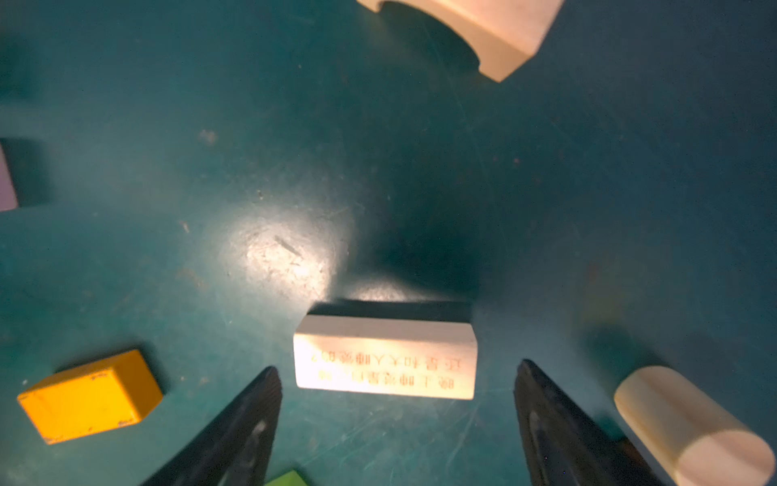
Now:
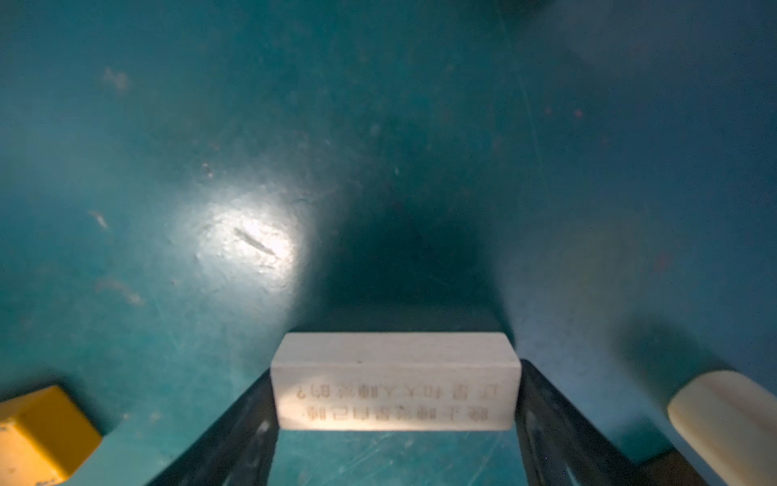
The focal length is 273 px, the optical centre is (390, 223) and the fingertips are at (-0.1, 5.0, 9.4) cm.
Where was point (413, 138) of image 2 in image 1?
[400, 175]
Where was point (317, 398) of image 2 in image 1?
[325, 362]
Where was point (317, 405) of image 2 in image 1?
[325, 367]
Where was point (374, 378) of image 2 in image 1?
[368, 348]
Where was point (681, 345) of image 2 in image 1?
[618, 342]
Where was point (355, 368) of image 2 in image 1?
[354, 340]
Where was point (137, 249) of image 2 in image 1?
[206, 249]
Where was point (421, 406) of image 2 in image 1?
[403, 373]
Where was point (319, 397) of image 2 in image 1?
[327, 361]
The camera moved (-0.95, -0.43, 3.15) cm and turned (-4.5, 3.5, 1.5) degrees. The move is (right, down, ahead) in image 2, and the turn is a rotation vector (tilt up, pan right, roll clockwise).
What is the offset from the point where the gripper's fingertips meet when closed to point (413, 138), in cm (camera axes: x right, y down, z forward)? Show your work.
In image 1: (400, 175)
Lens distortion: small
Corrected for the turn = (400, 175) rotated by (4.5, -3.5, -1.5) degrees = (382, 153)
Parallax in x = 382 - 413 = -31 px
Pixels from centre = 382 - 390 = -8 px
Depth = (focal length × move right - pixels from centre × move ahead) / parallax = (273 × (-0.95) - (-8) × 3.15) / (-31) = (-259.35 - (-25.2)) / (-31) = -234.15 / (-31) = 7.6 cm
Right of the camera ≈ 0.6 cm
Down from the camera ≈ -2.2 cm
Offset = (right, down, depth) - fingertips = (0.6, -2.2, 7.6) - (-0.1, 5.0, 9.4) = (0.7, -7.2, -1.8) cm
If I closed now, would that point be between the fingertips? no
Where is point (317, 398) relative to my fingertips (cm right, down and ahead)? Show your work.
In image 1: (325, 362)
Lens distortion: small
Corrected for the turn = (325, 362) rotated by (4.5, -3.5, -1.5) degrees = (313, 340)
Parallax in y = 340 - 398 = -58 px
Pixels from centre = 340 - 223 = 117 px
Depth = (focal length × move down - pixels from centre × move ahead) / parallax = (273 × (-0.43) - 117 × 3.15) / (-58) = (-117.39 - 368.55) / (-58) = -485.94 / (-58) = 8.4 cm
Right of the camera ≈ -2.3 cm
Down from the camera ≈ 5.0 cm
Offset = (right, down, depth) - fingertips = (-2.3, 5.0, 8.4) - (-0.1, 5.0, 9.4) = (-2.2, 0.0, -1.0) cm
If I closed now, would that point be between the fingertips? maybe
